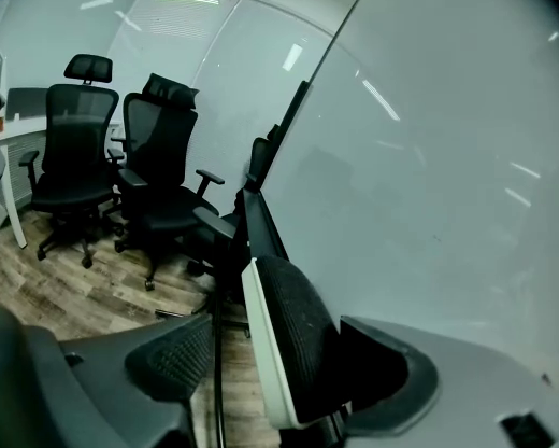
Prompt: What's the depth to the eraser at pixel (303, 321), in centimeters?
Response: 8.6

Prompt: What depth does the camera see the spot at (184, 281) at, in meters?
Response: 0.834

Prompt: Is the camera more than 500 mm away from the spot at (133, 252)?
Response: yes

